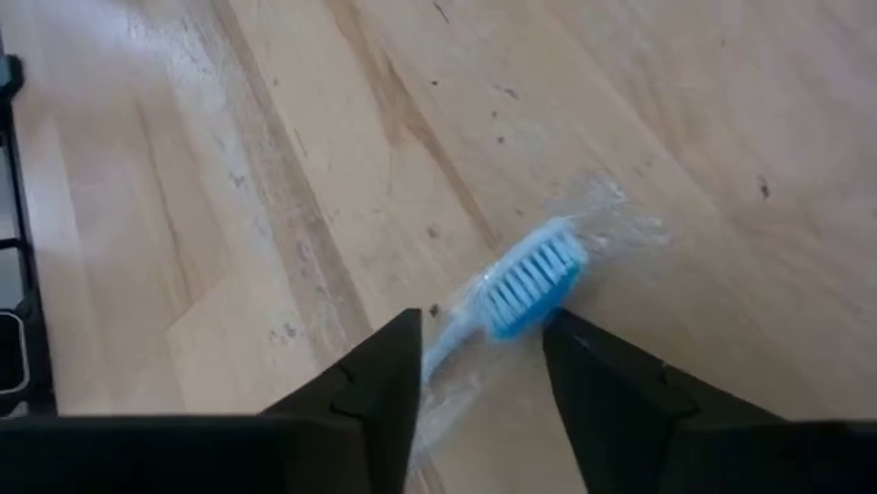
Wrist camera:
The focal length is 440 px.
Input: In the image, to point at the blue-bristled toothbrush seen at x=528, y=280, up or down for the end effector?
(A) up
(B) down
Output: (A)
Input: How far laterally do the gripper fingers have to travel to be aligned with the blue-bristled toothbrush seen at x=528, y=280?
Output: right 0.9 centimeters
